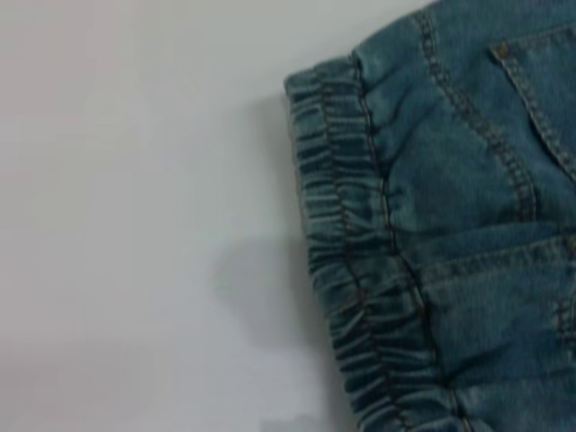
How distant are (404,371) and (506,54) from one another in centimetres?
19.5

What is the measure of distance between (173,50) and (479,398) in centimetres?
25.7

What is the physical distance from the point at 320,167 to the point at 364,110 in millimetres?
45

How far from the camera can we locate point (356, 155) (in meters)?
0.292

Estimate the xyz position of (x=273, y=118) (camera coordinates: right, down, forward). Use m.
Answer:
(-0.004, -0.057, 0.314)

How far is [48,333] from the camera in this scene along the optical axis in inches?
10.18

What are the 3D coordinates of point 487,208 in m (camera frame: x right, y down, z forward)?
(0.100, -0.005, 0.266)

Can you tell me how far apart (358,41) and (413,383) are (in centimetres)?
20.8

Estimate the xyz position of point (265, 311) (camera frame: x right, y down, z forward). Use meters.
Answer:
(-0.007, 0.045, 0.260)

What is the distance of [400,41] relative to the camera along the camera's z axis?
32.4cm

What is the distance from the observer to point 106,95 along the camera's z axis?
0.325m

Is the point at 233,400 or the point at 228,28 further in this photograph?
the point at 228,28

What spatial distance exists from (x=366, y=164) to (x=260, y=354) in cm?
11.3

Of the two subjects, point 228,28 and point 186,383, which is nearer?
point 186,383

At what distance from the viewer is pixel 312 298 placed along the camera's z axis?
26.3cm

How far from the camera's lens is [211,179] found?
29.6 centimetres

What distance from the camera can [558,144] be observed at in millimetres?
291

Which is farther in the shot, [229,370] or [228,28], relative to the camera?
[228,28]

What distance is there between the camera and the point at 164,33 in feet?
1.138

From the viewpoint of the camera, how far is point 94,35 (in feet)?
1.140

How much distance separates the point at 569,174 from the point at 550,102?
4.7 centimetres
